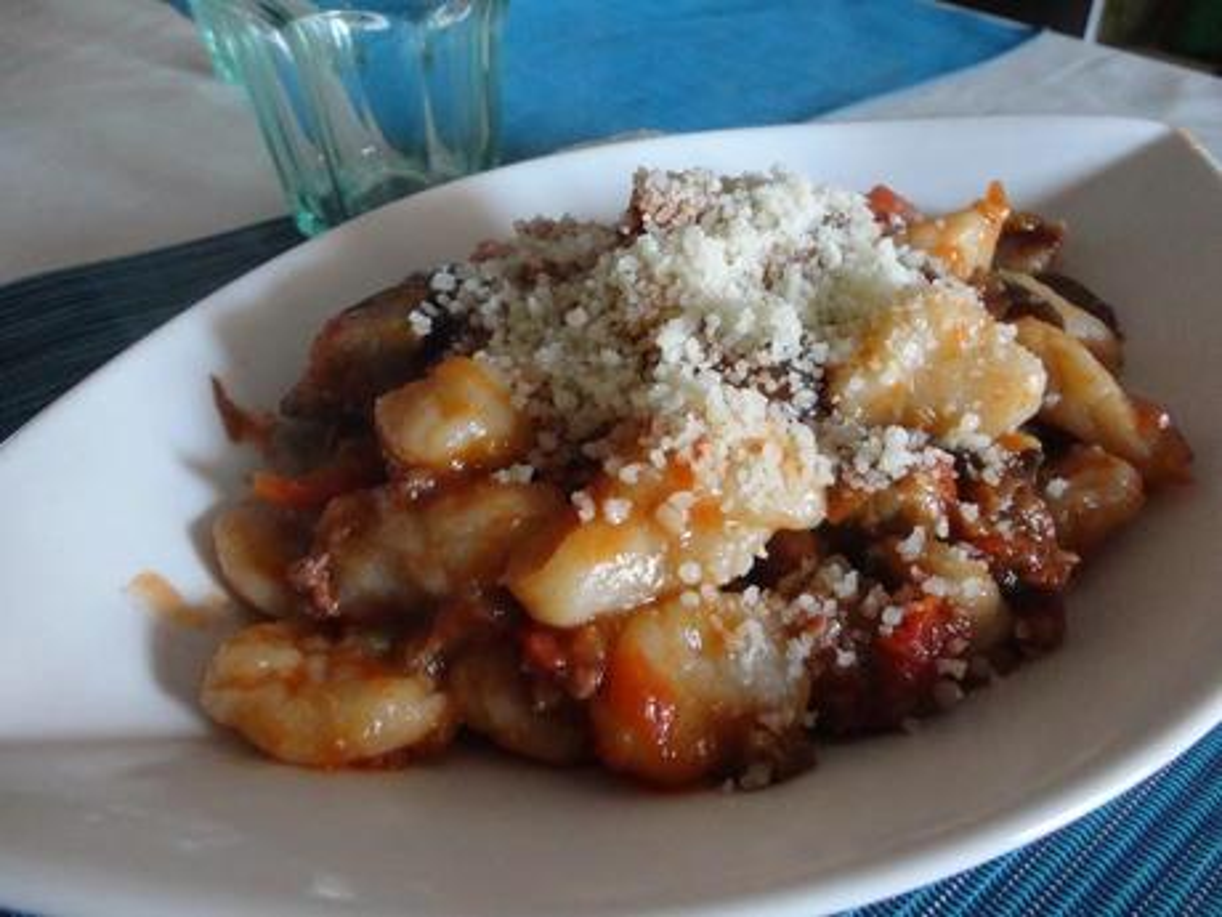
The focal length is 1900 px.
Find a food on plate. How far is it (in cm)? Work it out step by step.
Position in the image: (681, 490)
Endpoints: (235, 594), (1159, 410)
Span in the image = sqrt((1159 - 235)**2 + (594 - 410)**2) = 942 px
Actual span ~ 16.0 cm
Depth = focal length * actual span / span in the image = 1900 * 16.0 / 942 = 32.3 cm
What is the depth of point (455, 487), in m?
0.32
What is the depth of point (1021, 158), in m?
0.42
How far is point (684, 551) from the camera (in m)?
0.30
